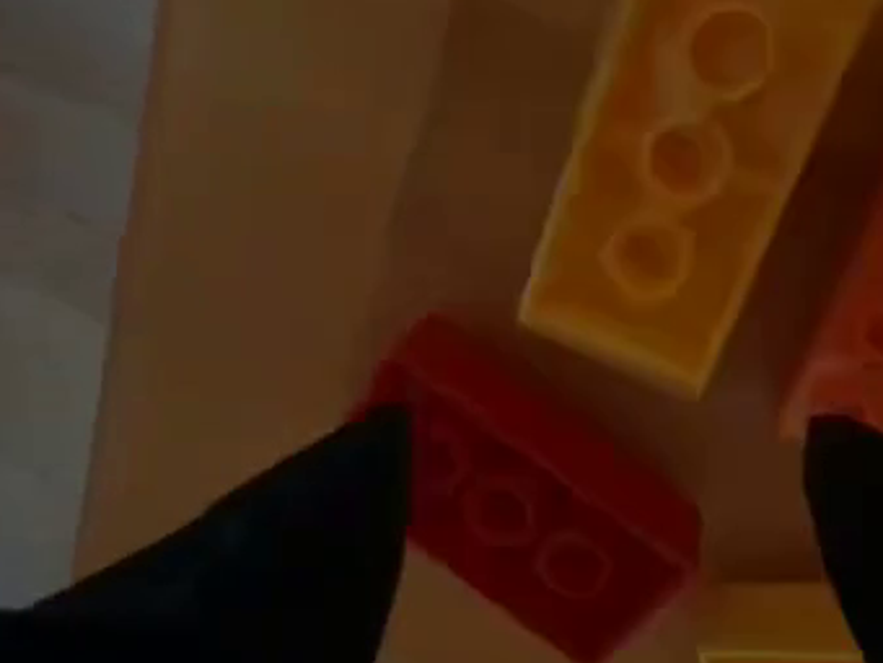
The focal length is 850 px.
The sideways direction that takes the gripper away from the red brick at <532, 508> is right.
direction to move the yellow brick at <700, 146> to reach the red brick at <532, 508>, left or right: left
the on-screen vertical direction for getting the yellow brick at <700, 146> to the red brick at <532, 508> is down
